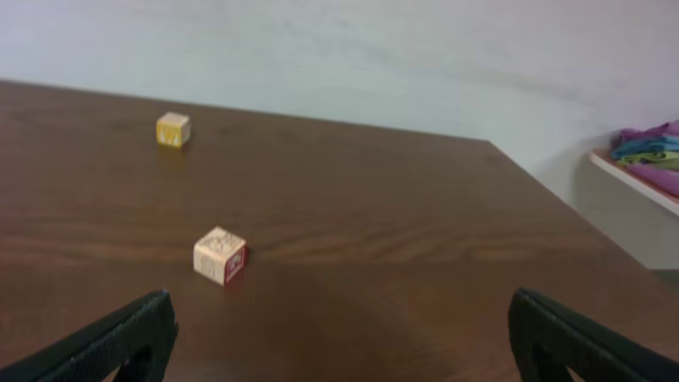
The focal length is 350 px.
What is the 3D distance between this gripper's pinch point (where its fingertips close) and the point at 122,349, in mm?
51

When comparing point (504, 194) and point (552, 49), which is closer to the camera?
point (504, 194)

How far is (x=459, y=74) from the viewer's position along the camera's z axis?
2.208ft

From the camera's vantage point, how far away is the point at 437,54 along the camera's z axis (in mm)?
641

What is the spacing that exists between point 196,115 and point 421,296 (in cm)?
41.8

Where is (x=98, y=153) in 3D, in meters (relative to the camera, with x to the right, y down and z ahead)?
(-0.271, -0.041, 0.388)

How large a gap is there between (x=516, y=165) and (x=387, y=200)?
373 millimetres

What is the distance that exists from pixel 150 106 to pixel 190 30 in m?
0.13

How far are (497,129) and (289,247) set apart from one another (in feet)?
2.03

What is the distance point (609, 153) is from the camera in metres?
0.87

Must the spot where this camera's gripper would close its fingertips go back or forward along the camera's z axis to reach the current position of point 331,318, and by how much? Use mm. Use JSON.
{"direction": "forward", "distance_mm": 188}

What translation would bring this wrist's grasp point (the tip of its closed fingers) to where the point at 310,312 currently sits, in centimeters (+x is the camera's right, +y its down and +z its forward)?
(-2.1, 6.6, 18.8)

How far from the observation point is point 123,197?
13.39 inches

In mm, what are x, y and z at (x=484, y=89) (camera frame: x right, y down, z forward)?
(303, -205, 703)

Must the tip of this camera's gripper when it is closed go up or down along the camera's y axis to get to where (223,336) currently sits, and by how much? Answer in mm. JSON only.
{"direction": "down", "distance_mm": 71}

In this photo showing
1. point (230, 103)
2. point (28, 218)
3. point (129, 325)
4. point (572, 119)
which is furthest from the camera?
point (572, 119)

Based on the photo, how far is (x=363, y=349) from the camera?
26.6 centimetres

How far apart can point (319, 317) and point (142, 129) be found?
1.149 ft

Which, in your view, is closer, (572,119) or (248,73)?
(248,73)

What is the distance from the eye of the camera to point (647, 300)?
40.9 centimetres

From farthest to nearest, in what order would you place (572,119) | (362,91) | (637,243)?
(637,243), (572,119), (362,91)

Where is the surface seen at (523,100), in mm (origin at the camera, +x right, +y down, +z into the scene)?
(404, -193, 739)

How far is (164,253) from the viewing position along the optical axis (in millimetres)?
297

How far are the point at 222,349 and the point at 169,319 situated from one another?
0.17 meters

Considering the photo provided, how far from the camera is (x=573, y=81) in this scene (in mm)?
740

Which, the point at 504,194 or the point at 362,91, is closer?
the point at 504,194

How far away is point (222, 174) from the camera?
1.360ft
